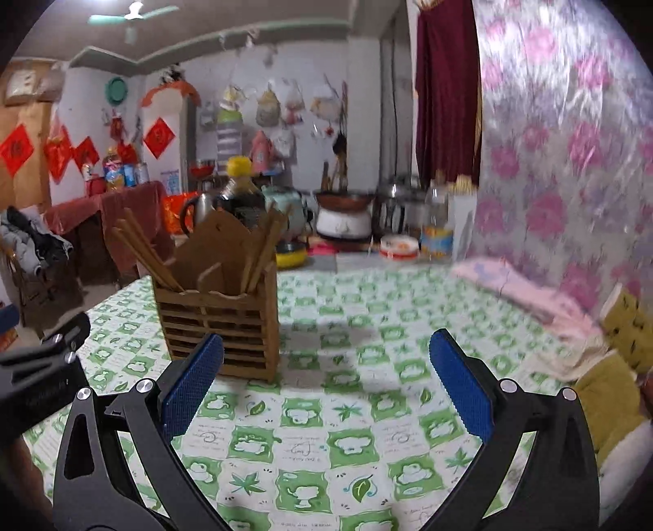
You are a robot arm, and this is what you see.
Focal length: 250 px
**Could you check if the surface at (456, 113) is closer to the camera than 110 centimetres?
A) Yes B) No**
A

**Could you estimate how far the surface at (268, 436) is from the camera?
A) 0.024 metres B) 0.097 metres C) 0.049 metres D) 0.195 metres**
D

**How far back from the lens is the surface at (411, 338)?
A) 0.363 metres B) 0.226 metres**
A

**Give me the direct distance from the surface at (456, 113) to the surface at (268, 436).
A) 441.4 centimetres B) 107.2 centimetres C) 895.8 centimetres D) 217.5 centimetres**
B

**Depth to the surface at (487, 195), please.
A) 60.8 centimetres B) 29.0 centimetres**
A

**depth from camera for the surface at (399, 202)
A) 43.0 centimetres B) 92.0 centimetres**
B

